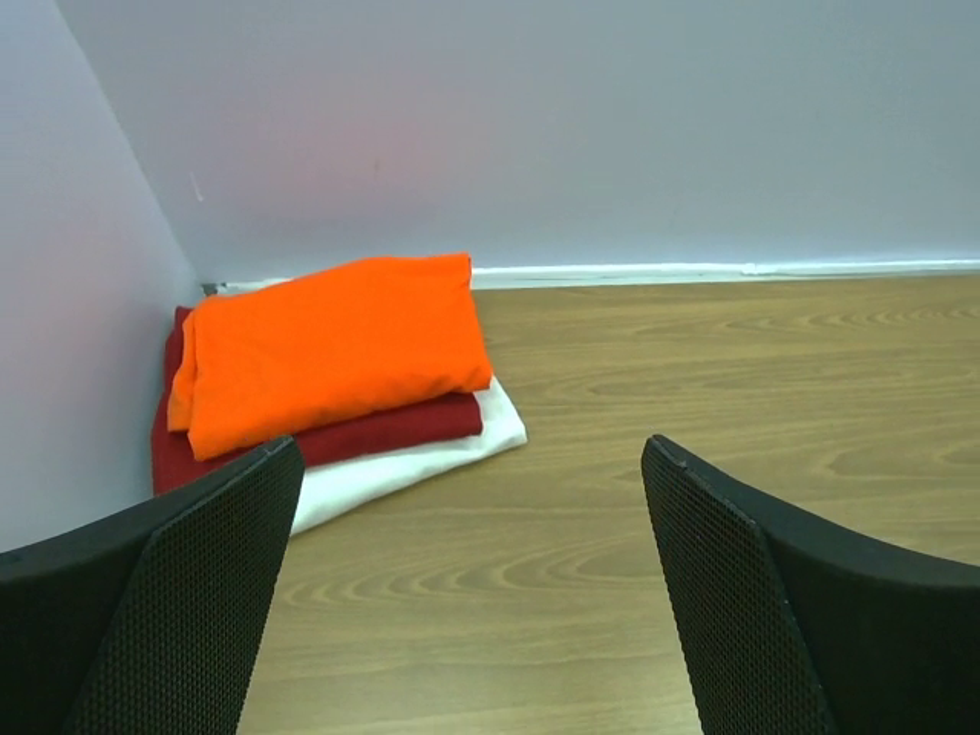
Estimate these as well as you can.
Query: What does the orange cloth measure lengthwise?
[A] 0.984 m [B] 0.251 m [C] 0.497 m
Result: B
